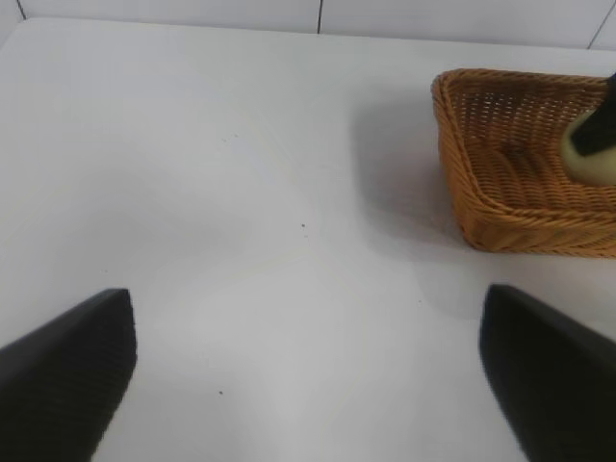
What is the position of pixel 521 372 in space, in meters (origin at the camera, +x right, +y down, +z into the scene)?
(0.044, 0.033, 0.106)

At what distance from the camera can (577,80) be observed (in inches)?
19.94

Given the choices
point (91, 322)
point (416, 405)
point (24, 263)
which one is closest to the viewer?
point (91, 322)

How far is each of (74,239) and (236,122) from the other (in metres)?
0.209

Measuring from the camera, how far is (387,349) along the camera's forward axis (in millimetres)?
392

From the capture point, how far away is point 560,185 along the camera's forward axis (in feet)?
1.653

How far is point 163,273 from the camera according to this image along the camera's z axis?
42.0 centimetres

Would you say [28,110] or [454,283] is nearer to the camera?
[454,283]

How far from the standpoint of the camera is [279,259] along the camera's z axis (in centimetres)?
44.0

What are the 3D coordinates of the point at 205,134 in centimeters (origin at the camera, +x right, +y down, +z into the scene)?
(-11.7, -9.0, 53.6)

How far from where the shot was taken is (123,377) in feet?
0.383

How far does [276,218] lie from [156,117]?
0.191 meters

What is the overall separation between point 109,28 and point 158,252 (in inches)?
14.67

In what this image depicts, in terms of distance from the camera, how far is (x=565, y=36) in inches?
27.81

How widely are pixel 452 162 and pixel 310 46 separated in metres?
0.314

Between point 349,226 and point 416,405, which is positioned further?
point 349,226

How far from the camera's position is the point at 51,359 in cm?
8.7

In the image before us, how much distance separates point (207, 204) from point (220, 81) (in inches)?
7.66

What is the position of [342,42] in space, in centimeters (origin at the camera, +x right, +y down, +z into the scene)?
(3.8, -23.6, 67.2)

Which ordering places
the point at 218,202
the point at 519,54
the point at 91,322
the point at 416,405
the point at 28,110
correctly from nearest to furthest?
the point at 91,322, the point at 416,405, the point at 218,202, the point at 28,110, the point at 519,54

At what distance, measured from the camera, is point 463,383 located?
0.380 meters

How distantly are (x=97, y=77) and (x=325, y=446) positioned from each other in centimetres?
47.6

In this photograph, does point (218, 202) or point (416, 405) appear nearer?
point (416, 405)
